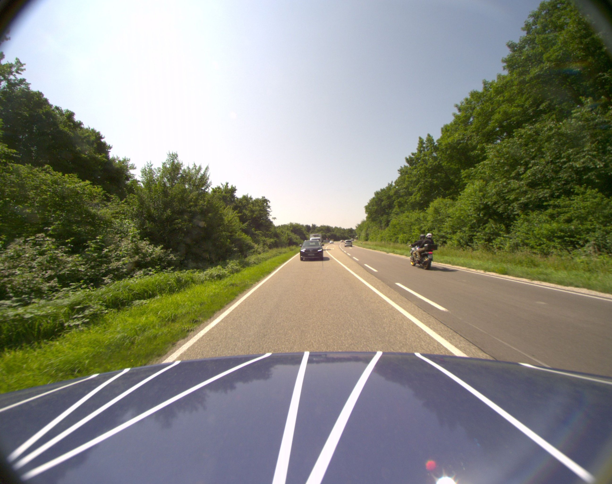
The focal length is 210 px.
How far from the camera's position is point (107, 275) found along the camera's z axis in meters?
7.54

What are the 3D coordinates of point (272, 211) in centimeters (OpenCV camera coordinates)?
(-782, -736, 4841)

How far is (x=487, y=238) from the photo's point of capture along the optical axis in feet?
47.7

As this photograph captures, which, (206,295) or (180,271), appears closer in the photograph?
(206,295)

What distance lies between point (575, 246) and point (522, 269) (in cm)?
467

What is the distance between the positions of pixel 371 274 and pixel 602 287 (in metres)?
6.64

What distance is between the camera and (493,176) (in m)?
17.8

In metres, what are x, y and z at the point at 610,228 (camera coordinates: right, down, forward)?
(12.29, -0.63, 8.71)

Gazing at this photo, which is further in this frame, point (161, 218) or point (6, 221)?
point (161, 218)

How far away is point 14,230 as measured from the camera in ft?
26.2

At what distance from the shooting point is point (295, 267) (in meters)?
13.8

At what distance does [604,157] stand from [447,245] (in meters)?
10.9

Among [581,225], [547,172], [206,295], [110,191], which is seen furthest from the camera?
[110,191]

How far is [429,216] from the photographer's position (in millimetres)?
22013

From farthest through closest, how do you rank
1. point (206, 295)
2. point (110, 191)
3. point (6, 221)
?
point (110, 191), point (6, 221), point (206, 295)

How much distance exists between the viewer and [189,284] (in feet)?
25.1

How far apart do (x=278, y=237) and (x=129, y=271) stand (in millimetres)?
39557

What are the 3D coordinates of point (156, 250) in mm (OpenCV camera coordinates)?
(-7629, 325, 10908)

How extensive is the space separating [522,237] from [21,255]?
22.2 meters

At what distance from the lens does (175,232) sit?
12.6 metres

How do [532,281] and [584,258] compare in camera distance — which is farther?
[584,258]

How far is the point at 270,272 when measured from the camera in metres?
12.1

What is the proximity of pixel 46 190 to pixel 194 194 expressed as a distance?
6.55m
